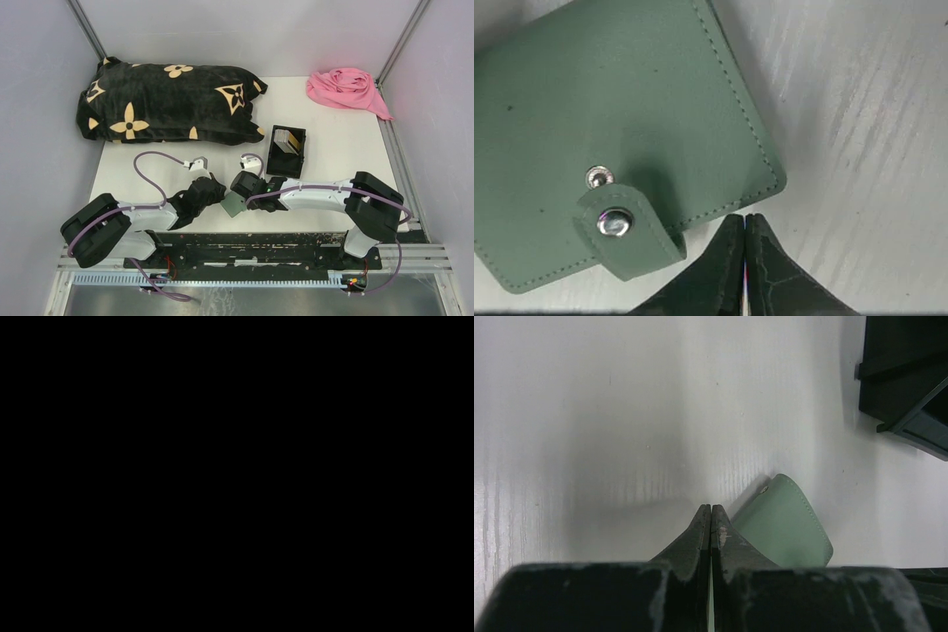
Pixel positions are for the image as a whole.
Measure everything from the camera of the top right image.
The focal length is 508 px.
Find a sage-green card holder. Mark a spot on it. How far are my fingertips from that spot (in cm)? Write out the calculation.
Where the fingertips would meet: pixel (743, 222), depth ~ 15.0 cm
Sage-green card holder: pixel (583, 123), depth ~ 14.8 cm
Forward = object depth - fingertip depth = 14.8 - 15.0 = -0.2 cm
Right of the fingertips ~ -4.7 cm
Down from the fingertips ~ -2.9 cm
Straight-line distance = sqrt(forward**2 + right**2 + down**2) = sqrt((-0.2)**2 + (-4.7)**2 + (-2.9)**2) = 5.5 cm
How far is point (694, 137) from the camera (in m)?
0.148
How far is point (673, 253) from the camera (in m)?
0.151
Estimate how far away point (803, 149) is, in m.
0.164
